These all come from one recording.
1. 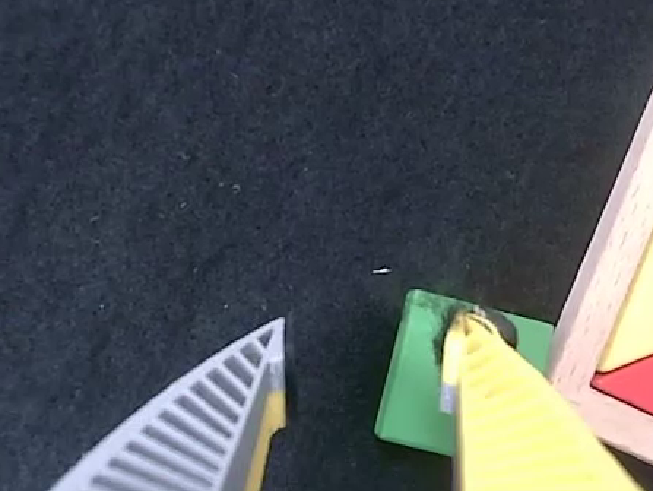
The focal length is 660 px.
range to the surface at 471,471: 9.3 cm
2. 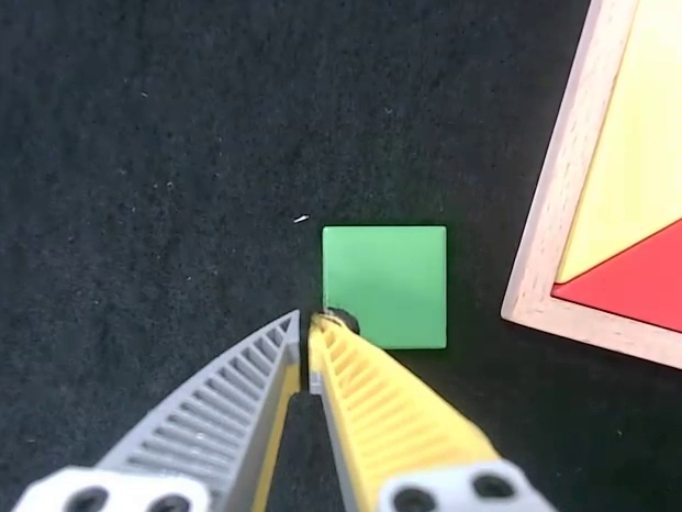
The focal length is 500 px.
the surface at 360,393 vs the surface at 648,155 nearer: The surface at 360,393
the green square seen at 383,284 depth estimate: 14.2 cm
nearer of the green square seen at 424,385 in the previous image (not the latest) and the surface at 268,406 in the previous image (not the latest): The surface at 268,406 in the previous image (not the latest)
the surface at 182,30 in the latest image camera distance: 15.0 cm
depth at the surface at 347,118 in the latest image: 15.1 cm
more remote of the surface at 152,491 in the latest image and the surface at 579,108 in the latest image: The surface at 579,108 in the latest image
